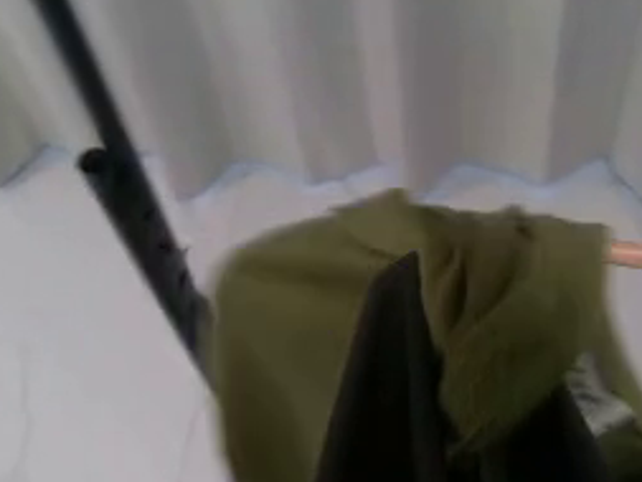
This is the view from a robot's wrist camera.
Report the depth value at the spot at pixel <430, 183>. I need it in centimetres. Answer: 145.5 cm, roughly.
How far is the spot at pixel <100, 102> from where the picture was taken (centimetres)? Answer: I'd estimate 57.7 cm.
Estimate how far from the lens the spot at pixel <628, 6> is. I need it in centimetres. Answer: Looks like 116.2 cm.
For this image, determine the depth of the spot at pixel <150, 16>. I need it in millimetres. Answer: 1263 mm.
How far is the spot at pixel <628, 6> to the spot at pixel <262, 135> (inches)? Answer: About 25.3 in apart.
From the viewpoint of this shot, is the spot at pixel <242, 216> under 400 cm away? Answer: yes
